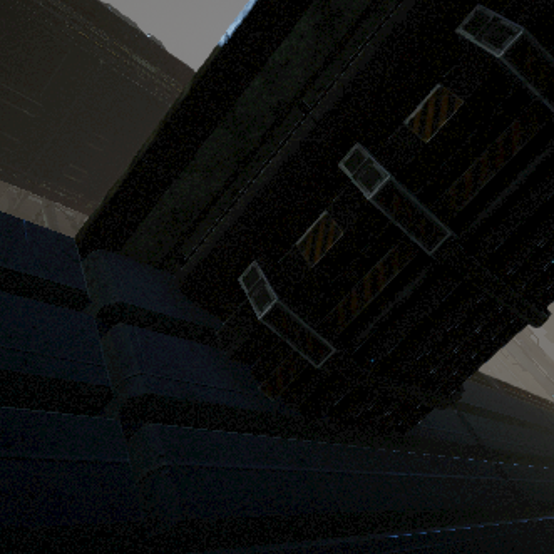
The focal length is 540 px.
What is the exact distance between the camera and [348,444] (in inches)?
218

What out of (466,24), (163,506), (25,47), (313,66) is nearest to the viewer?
(163,506)

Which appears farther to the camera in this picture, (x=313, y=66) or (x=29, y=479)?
(x=313, y=66)

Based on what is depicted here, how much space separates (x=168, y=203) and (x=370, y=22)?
2.44 meters

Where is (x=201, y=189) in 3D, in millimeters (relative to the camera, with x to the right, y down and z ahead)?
(-688, -823, 5180)

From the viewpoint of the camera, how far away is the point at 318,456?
4.63m

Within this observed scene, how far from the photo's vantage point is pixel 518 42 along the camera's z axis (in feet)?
11.7

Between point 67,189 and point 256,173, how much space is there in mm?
13625

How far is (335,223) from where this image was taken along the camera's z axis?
172 inches

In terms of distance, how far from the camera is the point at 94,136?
52.9ft

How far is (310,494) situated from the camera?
4.14 metres

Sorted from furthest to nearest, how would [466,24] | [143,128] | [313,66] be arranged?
1. [143,128]
2. [313,66]
3. [466,24]

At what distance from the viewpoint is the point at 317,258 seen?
4394mm

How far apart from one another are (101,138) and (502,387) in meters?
13.6

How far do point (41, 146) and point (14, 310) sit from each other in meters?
13.7

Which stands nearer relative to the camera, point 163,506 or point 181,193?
point 163,506

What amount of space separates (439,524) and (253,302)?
317cm

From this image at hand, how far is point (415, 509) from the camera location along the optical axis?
5.04 metres

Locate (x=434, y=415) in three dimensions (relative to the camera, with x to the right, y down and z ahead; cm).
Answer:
(224, 196, 734)

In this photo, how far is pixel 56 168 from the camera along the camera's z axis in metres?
16.4

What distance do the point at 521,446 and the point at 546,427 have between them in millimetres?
3295

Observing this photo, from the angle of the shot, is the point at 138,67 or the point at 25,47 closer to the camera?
the point at 25,47

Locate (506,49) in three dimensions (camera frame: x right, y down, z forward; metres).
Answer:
(1.60, -1.58, 3.58)
